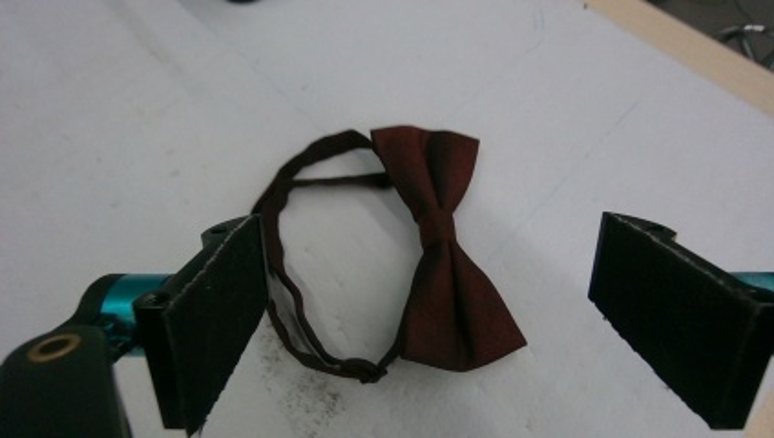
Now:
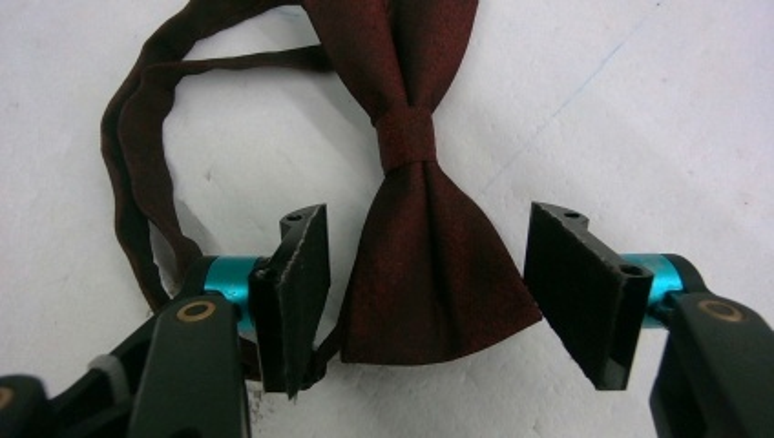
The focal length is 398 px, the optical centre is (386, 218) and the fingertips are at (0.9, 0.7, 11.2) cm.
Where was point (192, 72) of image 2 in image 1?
[299, 185]
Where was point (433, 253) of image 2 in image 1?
[456, 296]
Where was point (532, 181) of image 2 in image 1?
[516, 259]
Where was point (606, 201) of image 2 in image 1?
[564, 273]
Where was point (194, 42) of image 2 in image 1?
[301, 167]
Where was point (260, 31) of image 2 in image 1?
[343, 163]
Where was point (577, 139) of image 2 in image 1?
[543, 233]
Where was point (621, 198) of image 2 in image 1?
[573, 271]
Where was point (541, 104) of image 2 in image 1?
[519, 211]
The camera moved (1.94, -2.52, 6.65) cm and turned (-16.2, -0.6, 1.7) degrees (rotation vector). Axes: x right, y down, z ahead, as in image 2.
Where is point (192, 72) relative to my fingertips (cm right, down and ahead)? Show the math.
Match in image 1: (299, 185)
Lens distortion: small
Corrected for the turn = (299, 185) rotated by (16.2, 0.6, -1.7) degrees = (295, 69)
Disparity in x = 295 - 192 = 103 px
Pixels from centre = 295 - 386 = -91 px
Depth = (focal length * move right - pixels from centre * move ahead) / disparity = (398 * 1.94 - (-91) * 6.65) / 103 = (772.12 - (-605.15)) / 103 = 1377.27 / 103 = 13.4 cm
Right of the camera = (x - centre x) * depth / focal length = (192 - 386) * 13.4 / 398 = -6.5 cm
Down from the camera = (y - centre y) * depth / focal length = (72 - 218) * 13.4 / 398 = -4.9 cm
From the fingertips = (right, down, depth) - fingertips = (-6.5, -4.9, 13.4) - (0.9, 0.7, 11.2) = (-7.4, -5.6, 2.2) cm
Between the fingers? no
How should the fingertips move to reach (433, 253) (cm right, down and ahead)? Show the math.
Match in image 1: (456, 296)
Lens distortion: small
Corrected for the turn = (456, 296) rotated by (16.2, 0.6, -1.7) degrees = (460, 180)
Disparity in y = 180 - 253 = -73 px
Pixels from centre = 180 - 218 = -38 px
Depth = (focal length * move down - pixels from centre * move ahead) / disparity = (398 * (-2.52) - (-38) * 6.65) / (-73) = (-1002.96 - (-252.7)) / (-73) = -750.26 / (-73) = 10.3 cm
Right of the camera = (x - centre x) * depth / focal length = (433 - 386) * 10.3 / 398 = 1.2 cm
Down from the camera = (y - centre y) * depth / focal length = (253 - 218) * 10.3 / 398 = 0.9 cm
From the fingertips = (right, down, depth) - fingertips = (1.2, 0.9, 10.3) - (0.9, 0.7, 11.2) = (0.3, 0.2, -0.9) cm
Between the fingers? yes
